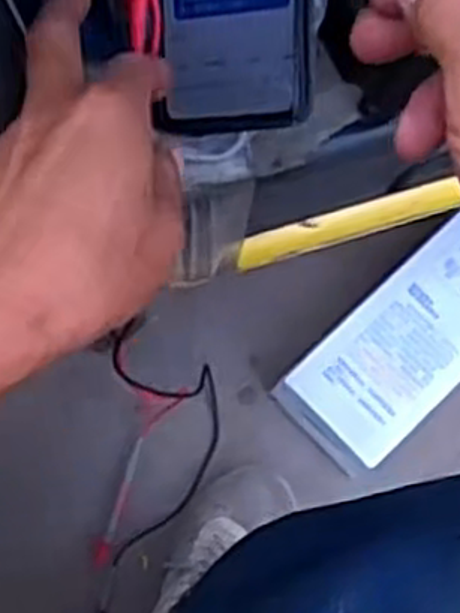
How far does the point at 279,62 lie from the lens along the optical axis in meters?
0.531

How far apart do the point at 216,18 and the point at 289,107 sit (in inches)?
2.27

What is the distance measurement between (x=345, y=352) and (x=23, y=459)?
0.911 ft

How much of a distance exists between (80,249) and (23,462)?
1.608 ft

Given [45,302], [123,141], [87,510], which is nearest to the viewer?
[45,302]

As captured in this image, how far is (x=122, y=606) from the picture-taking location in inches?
32.40

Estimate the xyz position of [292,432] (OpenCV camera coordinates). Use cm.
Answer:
(5.4, 10.9, 89.5)

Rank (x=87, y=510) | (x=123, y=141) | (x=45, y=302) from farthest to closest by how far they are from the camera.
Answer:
(x=87, y=510) → (x=123, y=141) → (x=45, y=302)

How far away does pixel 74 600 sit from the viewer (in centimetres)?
81.5

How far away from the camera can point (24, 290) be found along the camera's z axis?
34.8cm

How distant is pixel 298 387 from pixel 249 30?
1.233 ft

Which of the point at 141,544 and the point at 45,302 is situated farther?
the point at 141,544

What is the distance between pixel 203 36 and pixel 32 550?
1.479ft

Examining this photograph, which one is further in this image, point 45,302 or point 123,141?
point 123,141

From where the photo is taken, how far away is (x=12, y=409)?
0.813 metres

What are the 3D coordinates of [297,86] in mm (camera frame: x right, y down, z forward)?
(32, -106, 533)

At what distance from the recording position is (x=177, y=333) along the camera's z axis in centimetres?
87.9

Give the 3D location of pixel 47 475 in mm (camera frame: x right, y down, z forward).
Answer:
(-148, 137, 821)

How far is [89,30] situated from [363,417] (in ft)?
1.459

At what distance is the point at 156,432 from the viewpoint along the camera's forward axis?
867 mm

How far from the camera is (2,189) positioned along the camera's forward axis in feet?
1.239

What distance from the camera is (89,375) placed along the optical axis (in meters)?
0.837
